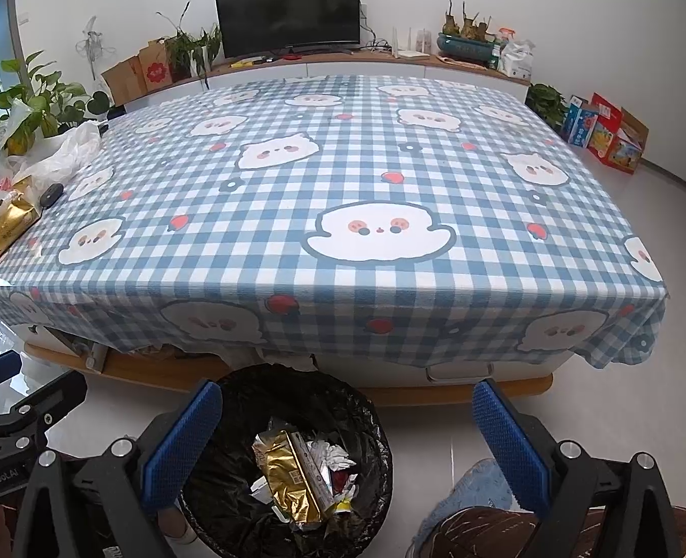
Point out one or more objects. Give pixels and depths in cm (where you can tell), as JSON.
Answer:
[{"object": "fuzzy blue slipper", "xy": [468, 498], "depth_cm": 42.4}, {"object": "brown patterned trouser leg", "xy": [482, 551]}]

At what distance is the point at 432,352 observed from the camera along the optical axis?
0.925 ft

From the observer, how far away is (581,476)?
4.7 cm

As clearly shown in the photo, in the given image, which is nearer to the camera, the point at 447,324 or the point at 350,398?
the point at 447,324

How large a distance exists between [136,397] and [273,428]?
1.332ft

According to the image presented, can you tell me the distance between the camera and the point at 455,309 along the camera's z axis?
0.755 feet

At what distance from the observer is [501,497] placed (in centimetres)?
41.9

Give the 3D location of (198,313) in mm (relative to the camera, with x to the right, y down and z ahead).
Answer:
(-128, 29, 253)

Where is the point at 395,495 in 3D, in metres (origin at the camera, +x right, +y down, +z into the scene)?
(0.101, 0.416, 0.491)

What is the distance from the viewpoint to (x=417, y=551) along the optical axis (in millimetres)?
393

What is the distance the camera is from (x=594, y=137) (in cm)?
139.8

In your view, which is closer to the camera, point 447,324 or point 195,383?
point 447,324

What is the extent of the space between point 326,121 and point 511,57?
1435mm

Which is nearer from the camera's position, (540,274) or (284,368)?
(540,274)

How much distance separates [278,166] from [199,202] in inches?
3.84

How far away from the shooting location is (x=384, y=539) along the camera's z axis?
1.425 ft

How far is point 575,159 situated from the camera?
0.377m

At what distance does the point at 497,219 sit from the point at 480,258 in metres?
0.063
